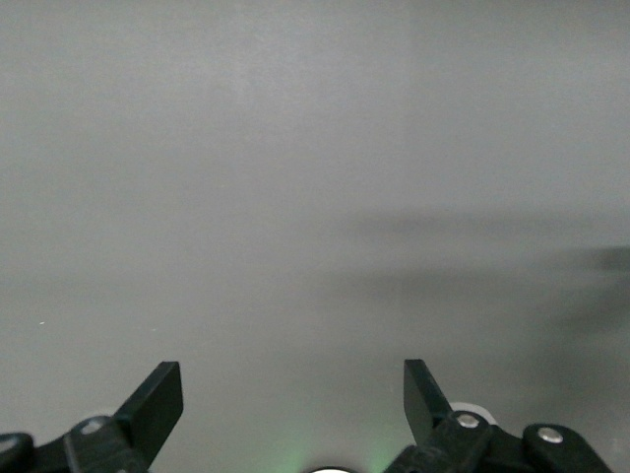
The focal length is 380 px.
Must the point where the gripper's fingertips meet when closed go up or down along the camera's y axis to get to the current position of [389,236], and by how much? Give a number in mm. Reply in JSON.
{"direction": "up", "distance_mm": 69}

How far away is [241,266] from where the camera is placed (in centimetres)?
56.8

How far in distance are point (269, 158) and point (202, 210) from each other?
0.124 metres

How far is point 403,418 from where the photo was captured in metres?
0.623

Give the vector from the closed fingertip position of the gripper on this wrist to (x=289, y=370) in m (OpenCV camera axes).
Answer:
(-0.035, 0.146, 0.449)

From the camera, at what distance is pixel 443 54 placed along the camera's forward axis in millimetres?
467

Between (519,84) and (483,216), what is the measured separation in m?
0.170

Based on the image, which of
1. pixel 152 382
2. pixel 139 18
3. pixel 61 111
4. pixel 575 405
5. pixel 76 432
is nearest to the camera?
pixel 76 432

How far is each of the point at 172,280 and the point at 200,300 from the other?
51 millimetres

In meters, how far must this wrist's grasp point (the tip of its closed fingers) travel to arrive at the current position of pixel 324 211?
0.385

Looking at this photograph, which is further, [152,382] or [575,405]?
[575,405]

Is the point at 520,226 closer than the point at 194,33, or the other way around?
the point at 194,33

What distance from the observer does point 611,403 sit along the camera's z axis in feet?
1.930

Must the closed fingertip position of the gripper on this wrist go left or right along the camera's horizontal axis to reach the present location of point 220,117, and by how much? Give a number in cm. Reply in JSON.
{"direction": "left", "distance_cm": 11.9}

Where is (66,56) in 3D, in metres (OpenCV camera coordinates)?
(-0.333, -0.243, 0.500)

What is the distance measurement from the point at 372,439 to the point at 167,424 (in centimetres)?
58.8

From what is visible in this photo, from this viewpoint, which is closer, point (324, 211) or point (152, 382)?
point (152, 382)

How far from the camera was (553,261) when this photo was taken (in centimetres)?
53.1

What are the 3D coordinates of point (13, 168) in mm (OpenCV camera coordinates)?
(-442, -104, 549)

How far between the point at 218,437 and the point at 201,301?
261mm

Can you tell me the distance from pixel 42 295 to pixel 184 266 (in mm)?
247

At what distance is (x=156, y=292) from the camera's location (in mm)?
591

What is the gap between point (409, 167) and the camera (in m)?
0.508

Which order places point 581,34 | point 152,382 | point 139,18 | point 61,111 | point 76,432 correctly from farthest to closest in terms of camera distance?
point 61,111
point 139,18
point 581,34
point 152,382
point 76,432

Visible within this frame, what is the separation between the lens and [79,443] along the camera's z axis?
0.321 feet

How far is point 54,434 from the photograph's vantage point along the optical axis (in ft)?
2.257

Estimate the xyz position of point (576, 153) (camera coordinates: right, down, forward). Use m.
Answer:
(0.333, -0.113, 0.488)
